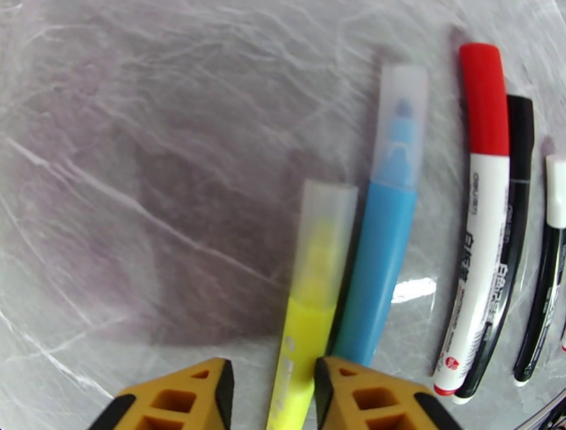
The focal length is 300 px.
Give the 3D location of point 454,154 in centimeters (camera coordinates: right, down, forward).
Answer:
(6.2, -2.3, 8.6)

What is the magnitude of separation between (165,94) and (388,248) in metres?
0.080

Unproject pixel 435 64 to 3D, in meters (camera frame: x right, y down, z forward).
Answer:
(0.054, -0.053, 0.077)

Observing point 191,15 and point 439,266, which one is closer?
point 191,15

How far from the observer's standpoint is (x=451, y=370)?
0.096 meters

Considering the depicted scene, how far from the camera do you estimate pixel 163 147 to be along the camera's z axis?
82 mm

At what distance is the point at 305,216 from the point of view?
0.276 feet

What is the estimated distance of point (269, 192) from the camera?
8.8cm

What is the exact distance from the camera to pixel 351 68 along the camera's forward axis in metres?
0.078

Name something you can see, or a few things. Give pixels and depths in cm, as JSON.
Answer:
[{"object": "blue pen", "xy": [376, 283], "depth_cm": 8.4}, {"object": "black pen", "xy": [515, 233], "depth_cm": 8.1}, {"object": "frosted cap", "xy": [325, 226], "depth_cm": 8.0}, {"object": "red-capped white pen", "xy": [484, 211], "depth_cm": 7.9}, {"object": "yellow pen", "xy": [301, 339], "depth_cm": 8.7}]

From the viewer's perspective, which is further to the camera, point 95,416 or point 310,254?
point 95,416

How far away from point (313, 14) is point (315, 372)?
11.5cm

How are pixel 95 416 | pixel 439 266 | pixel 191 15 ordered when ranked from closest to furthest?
pixel 191 15 → pixel 439 266 → pixel 95 416

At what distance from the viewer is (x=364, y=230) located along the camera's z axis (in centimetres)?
8.4

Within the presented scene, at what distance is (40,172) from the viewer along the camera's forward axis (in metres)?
0.081

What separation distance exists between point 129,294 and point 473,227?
0.406 ft

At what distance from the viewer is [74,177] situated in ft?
0.272
